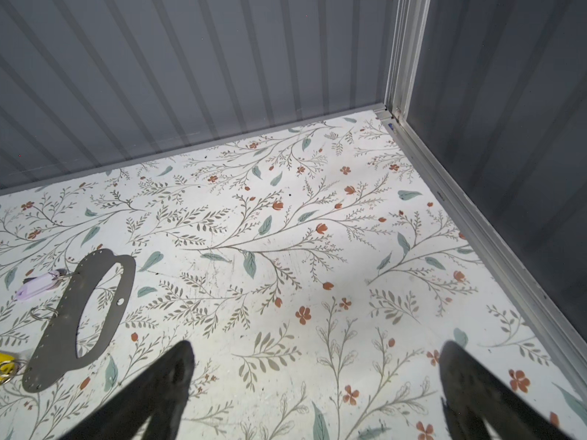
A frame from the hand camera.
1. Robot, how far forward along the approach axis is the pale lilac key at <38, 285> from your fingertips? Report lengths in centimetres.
About 17.2 centimetres, forward only.
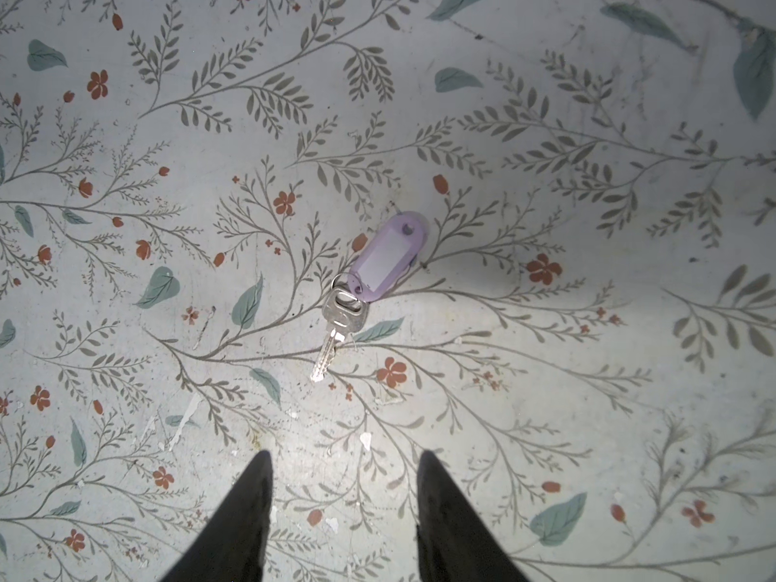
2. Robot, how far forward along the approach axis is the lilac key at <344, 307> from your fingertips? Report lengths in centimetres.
About 9.3 centimetres, forward only.
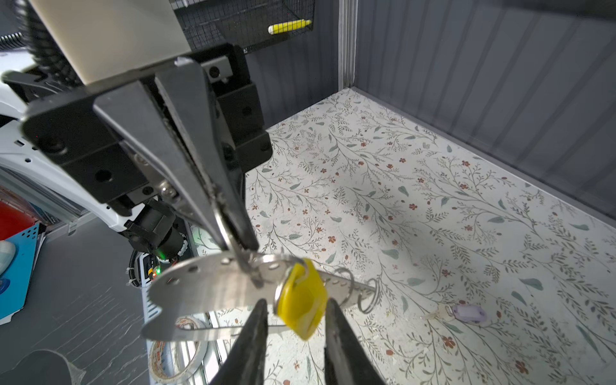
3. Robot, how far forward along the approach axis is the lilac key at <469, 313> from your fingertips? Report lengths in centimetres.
About 17.2 centimetres, forward only.
